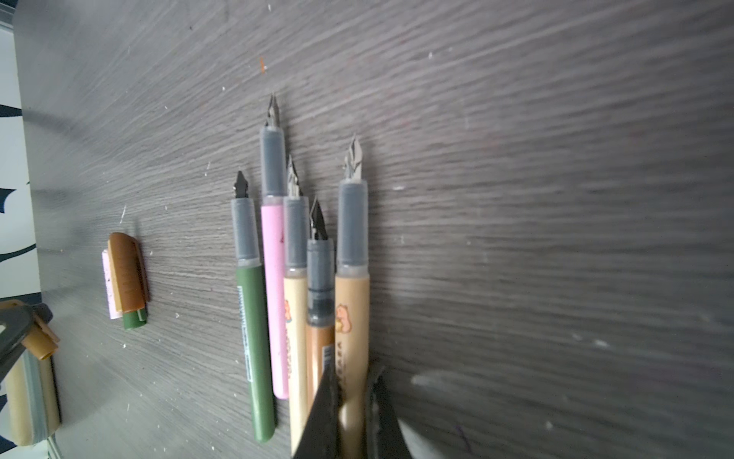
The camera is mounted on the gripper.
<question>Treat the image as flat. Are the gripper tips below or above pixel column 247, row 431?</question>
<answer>above</answer>
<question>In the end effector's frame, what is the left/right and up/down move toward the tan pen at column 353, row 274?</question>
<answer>right by 0.1 cm, then up by 3.8 cm</answer>
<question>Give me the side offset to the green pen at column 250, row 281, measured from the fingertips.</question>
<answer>left by 4.7 cm</answer>
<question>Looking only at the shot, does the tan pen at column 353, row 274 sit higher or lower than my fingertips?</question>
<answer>higher</answer>
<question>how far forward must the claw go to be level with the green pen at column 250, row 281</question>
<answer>about 3.7 cm</answer>
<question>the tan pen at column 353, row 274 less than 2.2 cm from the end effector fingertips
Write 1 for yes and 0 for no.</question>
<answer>0</answer>
